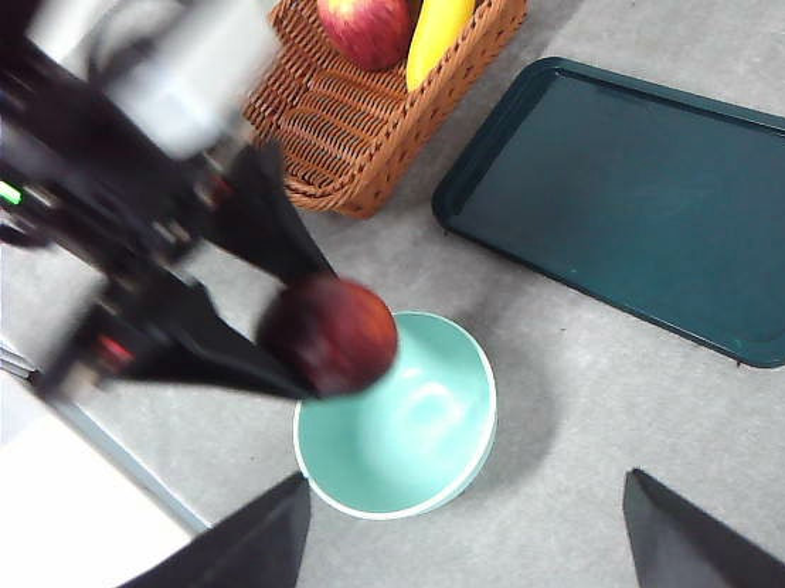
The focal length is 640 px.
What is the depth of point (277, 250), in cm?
28.5
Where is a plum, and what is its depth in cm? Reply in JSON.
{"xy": [332, 333], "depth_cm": 26.2}
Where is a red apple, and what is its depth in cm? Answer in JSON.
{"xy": [366, 27], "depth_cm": 49.2}
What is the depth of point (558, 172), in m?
0.45
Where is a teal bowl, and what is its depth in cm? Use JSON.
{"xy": [404, 427], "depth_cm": 40.8}
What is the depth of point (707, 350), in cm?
37.1
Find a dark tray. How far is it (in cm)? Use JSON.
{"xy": [668, 197], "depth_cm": 41.7}
